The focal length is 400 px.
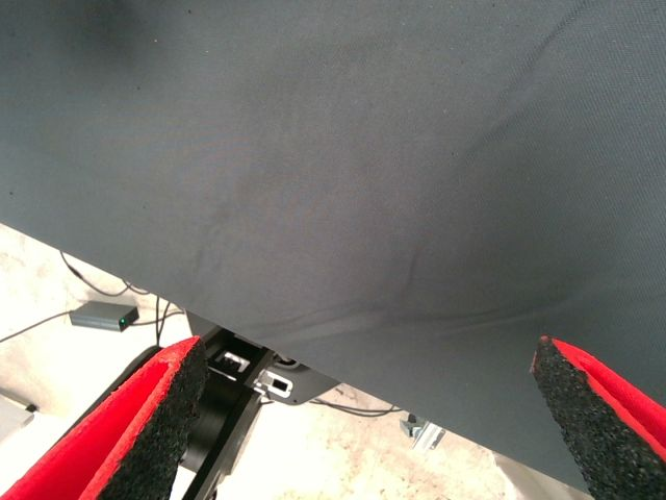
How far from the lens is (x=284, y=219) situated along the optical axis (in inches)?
8.73

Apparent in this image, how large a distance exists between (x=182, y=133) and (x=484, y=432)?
9.78 inches

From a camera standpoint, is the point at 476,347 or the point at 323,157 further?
the point at 476,347

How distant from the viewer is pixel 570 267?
0.198 m

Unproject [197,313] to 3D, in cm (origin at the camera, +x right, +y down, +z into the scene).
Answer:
(-9.0, 3.6, 25.9)

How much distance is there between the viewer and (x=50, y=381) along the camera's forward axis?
1.706m

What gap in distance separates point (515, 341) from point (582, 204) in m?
0.080

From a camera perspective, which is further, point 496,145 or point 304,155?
point 304,155

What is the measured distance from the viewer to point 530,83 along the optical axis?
17.2 cm

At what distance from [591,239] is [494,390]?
101 mm

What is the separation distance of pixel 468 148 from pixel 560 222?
5.7 centimetres

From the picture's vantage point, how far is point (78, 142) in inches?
9.08

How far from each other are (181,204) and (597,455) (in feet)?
0.722

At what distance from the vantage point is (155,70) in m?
0.205

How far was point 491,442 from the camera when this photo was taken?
0.809ft

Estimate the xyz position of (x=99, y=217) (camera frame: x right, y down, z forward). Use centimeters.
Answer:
(-14.7, -2.5, 24.7)

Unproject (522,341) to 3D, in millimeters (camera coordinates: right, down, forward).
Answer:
(102, 46, 218)

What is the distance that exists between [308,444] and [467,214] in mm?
1510

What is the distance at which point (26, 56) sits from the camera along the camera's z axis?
21.8cm

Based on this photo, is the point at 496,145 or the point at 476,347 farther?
the point at 476,347

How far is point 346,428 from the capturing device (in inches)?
56.67
